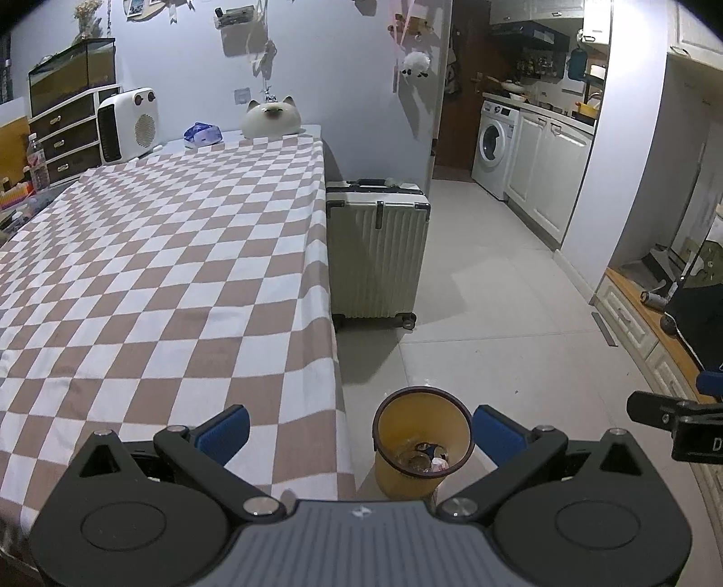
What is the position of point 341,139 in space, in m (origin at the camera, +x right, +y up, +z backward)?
(-0.068, 0.669, -1.051)

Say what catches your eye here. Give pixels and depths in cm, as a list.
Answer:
- yellow trash bin (409, 431): 93.4 cm
- blue packet (203, 134): 77.3 cm
- pale suitcase (377, 248): 112.0 cm
- checkered tablecloth (158, 271): 32.5 cm
- white heater (129, 124): 66.7 cm

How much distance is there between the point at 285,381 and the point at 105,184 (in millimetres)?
804

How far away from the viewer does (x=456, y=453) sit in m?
0.832

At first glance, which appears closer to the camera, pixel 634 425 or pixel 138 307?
pixel 138 307

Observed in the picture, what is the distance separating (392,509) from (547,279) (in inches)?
79.91

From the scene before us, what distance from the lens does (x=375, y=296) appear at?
1.264 meters

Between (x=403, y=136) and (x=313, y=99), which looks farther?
(x=403, y=136)

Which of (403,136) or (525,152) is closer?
(403,136)

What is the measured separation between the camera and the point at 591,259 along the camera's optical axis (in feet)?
5.118

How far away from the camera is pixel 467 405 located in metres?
1.119

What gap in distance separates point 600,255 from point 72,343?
2067 millimetres

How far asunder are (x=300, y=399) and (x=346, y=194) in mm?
961

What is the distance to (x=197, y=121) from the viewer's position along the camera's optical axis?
0.923m

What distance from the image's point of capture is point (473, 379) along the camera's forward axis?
1208mm

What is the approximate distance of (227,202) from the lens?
0.460 meters

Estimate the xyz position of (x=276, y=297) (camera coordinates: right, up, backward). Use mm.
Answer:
(-75, 29, -294)

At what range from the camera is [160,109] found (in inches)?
33.61
